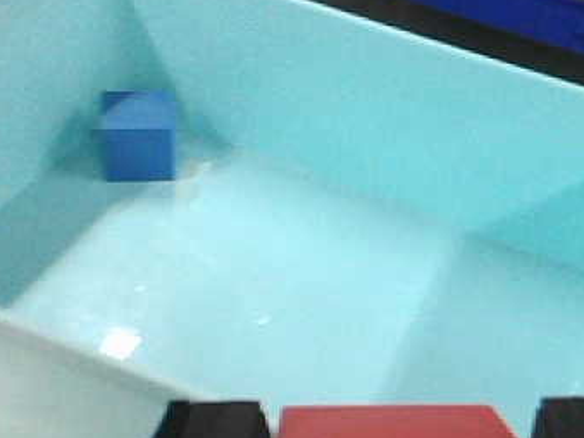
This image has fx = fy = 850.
Distance from camera to the surface at 90,133: does it exceed 1000 millimetres? Write 1 for yes and 0 for no. 0
Guess how far the surface at 565,226 is from the lens. The depth is 423 millimetres.
How far is it from the surface at 546,250 over to the surface at 183,323? Estimated: 190 millimetres.
If I'm looking through this camera, how far away is the surface at 278,52? Its depth is about 443 millimetres.
Less than 700 millimetres from the camera: is that where the surface at 183,323 is? Write 1 for yes and 0 for no. 1
Need depth of the surface at 484,99 from the camera. Roughly 405 millimetres.
The surface at 211,292 is how far from the camera? Around 407 millimetres.
